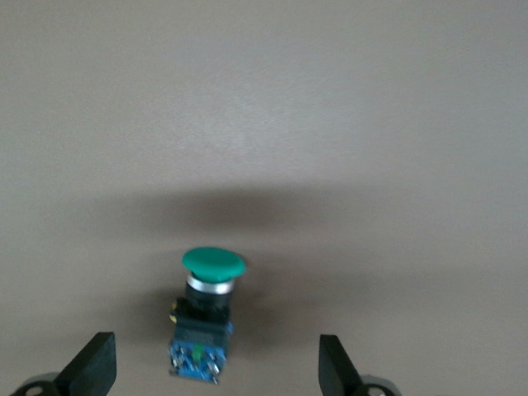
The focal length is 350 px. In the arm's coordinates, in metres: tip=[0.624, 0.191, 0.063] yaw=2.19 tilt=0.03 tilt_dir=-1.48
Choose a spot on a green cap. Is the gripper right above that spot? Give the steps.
Green cap: at (212, 265)
Where the gripper would land: (227, 307)
Gap right in the picture ≈ -0.008 m
Gap up in the picture ≈ 0.027 m
Picture right, in the arm's axes = (cos(yaw), sin(yaw)) = (cos(2.19), sin(2.19)) = (-0.580, 0.814)
Picture up, in the arm's axes = (-sin(yaw), cos(yaw)) = (-0.814, -0.580)
Move = gap right * picture right + gap up * picture up = -0.008 * (-0.580, 0.814) + 0.027 * (-0.814, -0.580) = (-0.017, -0.022) m
Target = tip + move = (0.624, 0.191) + (-0.017, -0.022) = (0.607, 0.169) m
Length of the move = sqrt((-0.017)^2 + (-0.022)^2) = 0.028 m
Lined up (within 0.02 m)? 0.028 >= 0.02, so no
